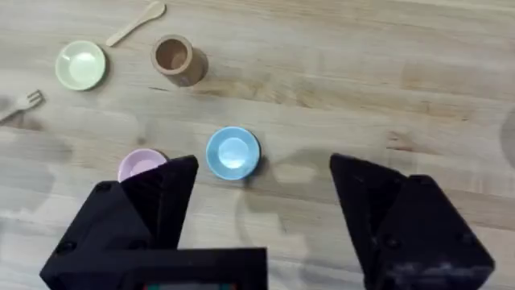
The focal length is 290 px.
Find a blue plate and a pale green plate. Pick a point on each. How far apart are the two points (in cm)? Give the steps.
Blue plate: at (233, 151), depth ≈ 43.2 cm
Pale green plate: at (81, 59), depth ≈ 46.1 cm
Gap in the image plane ≈ 28.2 cm
Depth gap = 46.1 - 43.2 = 2.9 cm
Straight-line distance = √(gap in the image plane² + depth gap²) = √(28.2² + 2.9²) = 28.3 cm
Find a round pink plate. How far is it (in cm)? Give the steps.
Pixel: (143, 159)
Edges: (118, 169), (159, 153)
Span in the image = √((159 - 118)² + (169 - 153)²) = 44 px
Actual span ≈ 6.4 cm
Distance from the camera = focal length × actual span / span in the image = 290 × 6.4 / 44 = 42.2 cm
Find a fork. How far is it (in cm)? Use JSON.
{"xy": [27, 101], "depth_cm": 46.4}
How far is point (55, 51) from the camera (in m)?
0.47
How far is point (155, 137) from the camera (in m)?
0.45
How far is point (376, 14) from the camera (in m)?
0.45
